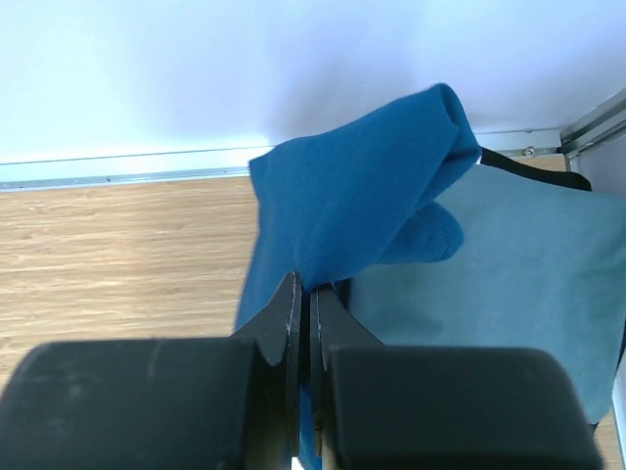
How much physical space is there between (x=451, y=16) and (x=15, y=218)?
0.463 meters

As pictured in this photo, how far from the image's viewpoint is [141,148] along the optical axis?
41.1 cm

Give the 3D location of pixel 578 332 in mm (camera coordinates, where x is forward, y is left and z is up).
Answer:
(307, -214, -79)

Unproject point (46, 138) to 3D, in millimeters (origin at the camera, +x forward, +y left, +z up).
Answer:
(373, 264, 94)

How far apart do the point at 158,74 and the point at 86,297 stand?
250 mm

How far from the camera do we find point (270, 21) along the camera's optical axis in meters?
0.236

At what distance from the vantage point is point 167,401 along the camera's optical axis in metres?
0.031

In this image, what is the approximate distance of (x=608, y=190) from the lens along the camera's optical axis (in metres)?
0.419

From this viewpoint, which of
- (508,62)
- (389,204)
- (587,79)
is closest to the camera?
(389,204)

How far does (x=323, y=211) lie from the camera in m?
0.145

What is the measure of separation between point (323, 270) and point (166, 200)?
332 mm

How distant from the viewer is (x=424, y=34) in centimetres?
25.9

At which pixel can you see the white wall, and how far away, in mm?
(196, 59), 268 mm

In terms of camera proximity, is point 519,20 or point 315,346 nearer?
point 315,346

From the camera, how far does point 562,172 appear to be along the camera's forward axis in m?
0.411

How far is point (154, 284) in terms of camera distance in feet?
1.316

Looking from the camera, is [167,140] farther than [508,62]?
Yes

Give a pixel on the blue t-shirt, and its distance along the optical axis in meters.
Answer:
(362,196), 0.140 meters

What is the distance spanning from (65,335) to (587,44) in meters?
0.534
